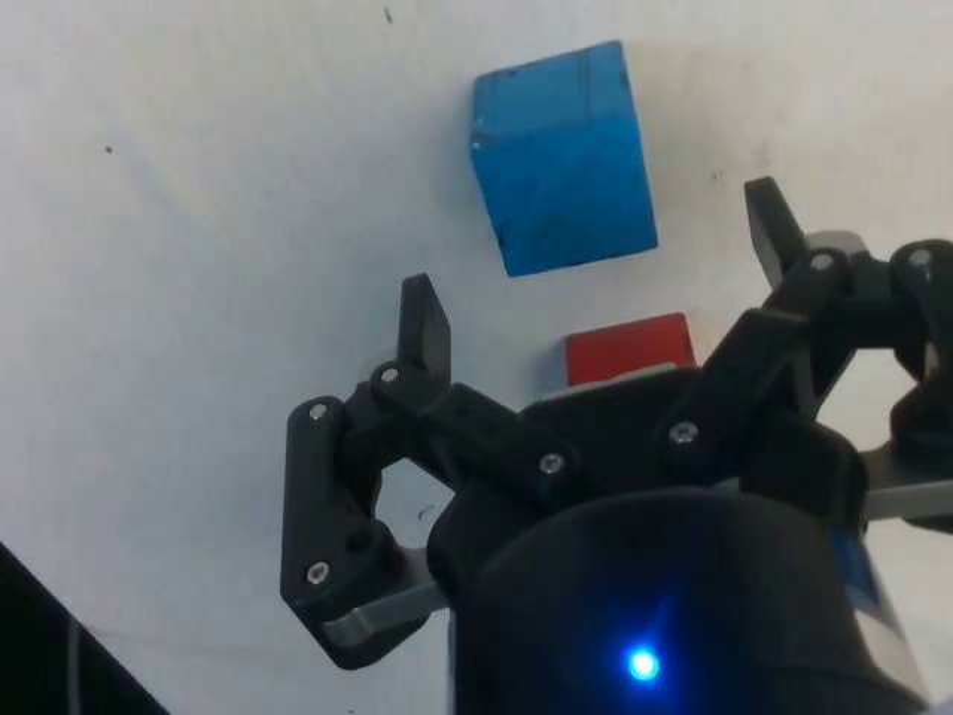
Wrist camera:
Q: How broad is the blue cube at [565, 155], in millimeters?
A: About 48 mm across.
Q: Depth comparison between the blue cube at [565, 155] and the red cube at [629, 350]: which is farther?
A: It's the red cube.
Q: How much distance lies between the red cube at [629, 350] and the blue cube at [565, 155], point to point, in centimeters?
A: Just about 11.5 cm.
